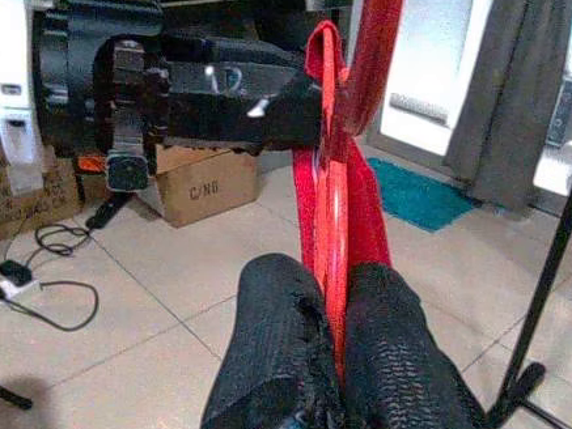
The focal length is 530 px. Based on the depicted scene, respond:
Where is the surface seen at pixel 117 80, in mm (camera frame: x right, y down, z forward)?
(-55, -43, 171)

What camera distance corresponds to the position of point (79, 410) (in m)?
1.02

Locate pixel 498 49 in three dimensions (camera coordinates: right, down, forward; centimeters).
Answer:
(56.4, -43.9, 142.0)

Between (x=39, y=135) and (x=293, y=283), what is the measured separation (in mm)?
134

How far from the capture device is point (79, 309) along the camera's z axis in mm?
1255

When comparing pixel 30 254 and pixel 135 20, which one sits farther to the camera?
pixel 30 254

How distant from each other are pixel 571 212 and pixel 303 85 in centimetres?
77.1

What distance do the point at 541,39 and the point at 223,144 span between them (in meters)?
1.39

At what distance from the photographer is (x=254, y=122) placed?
6.99 inches

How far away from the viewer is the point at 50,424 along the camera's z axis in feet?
3.27

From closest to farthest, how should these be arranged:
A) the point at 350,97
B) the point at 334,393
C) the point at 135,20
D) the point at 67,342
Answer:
the point at 334,393 < the point at 350,97 < the point at 135,20 < the point at 67,342

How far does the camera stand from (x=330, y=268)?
8.6 centimetres

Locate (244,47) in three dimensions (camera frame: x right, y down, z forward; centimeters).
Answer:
(-1.5, -6.0, 19.1)

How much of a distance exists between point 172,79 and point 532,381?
42.71 inches

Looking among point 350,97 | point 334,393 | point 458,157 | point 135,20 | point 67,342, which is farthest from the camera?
point 458,157

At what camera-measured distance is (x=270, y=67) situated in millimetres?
179

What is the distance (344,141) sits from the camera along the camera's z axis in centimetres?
9.2

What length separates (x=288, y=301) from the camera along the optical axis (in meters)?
0.07

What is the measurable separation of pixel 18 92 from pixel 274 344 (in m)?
0.14

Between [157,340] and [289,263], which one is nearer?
[289,263]

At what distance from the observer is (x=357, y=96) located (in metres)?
0.08

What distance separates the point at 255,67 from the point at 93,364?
3.551 feet
